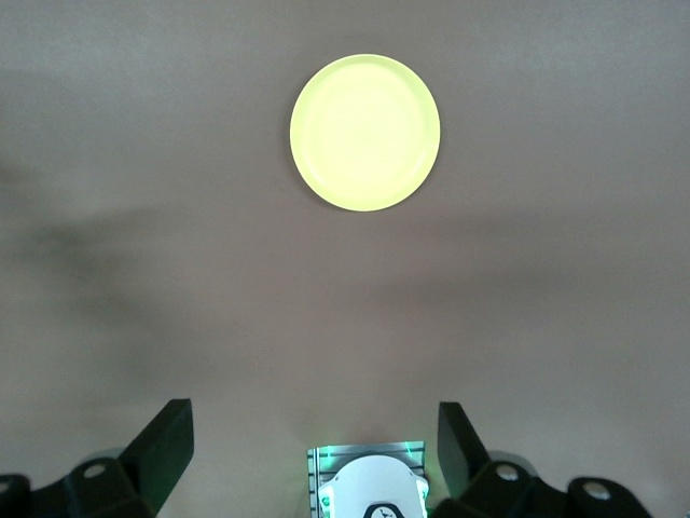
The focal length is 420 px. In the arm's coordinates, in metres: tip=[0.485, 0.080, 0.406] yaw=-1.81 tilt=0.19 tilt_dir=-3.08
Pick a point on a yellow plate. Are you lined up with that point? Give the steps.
Yellow plate: pixel (366, 132)
Where the gripper would land: (318, 215)
Error right in the picture: about 0.062 m
Error up in the picture: about 0.105 m
Picture right, in the arm's axes = (cos(yaw), sin(yaw)) = (cos(-1.81), sin(-1.81)) = (-0.237, -0.972)
Picture up, in the arm's axes = (-sin(yaw), cos(yaw)) = (0.972, -0.237)
Move = error right * picture right + error up * picture up = 0.062 * (-0.237, -0.972) + 0.105 * (0.972, -0.237) = (0.087, -0.085) m
Target = tip + move = (0.485, 0.080) + (0.087, -0.085) = (0.572, -0.005) m
Distance to move = sqrt(0.087^2 + (-0.085)^2) = 0.122 m
Lined up (within 0.02 m)? 0.122 >= 0.02, so no
